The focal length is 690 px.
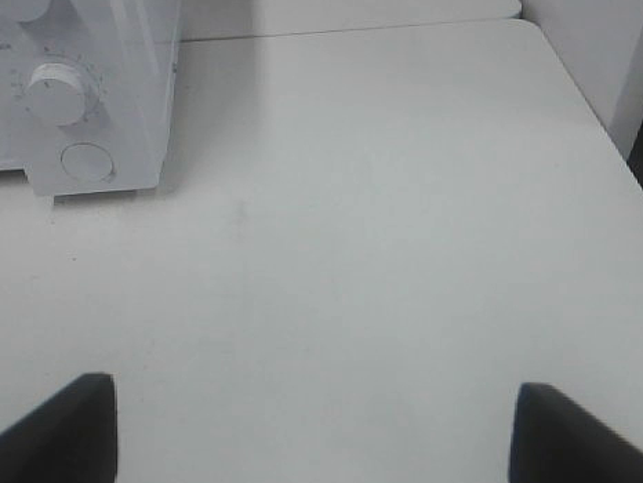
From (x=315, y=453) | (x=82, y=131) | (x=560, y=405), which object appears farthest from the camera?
(x=82, y=131)

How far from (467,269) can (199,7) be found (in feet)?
1.459

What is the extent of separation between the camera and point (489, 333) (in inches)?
17.42

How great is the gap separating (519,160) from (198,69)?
1.027 ft

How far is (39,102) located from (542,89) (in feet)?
1.394

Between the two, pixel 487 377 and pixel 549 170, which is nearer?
pixel 487 377

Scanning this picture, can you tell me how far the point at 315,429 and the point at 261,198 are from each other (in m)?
0.203

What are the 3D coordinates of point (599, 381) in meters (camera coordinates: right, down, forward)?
(0.167, 0.084, 0.416)

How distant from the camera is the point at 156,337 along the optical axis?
17.57 inches

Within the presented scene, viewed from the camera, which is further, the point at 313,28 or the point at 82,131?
the point at 313,28

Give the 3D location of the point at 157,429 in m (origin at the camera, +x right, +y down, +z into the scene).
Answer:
(-0.095, 0.109, 0.401)

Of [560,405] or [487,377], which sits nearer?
[560,405]

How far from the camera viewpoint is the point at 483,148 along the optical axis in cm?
57.0

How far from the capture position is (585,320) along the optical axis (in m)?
0.448

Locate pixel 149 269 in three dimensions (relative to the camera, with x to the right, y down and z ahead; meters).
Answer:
(-0.121, 0.020, 0.487)

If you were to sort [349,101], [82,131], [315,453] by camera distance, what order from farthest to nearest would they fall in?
[349,101] → [82,131] → [315,453]

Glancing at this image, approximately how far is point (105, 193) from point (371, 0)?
0.377 m

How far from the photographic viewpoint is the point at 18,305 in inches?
18.42

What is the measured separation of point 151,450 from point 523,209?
314 millimetres

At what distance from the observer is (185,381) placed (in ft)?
1.389

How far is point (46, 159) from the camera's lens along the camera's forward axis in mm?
485

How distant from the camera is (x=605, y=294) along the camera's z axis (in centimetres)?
46.3

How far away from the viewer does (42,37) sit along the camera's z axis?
1.380 ft
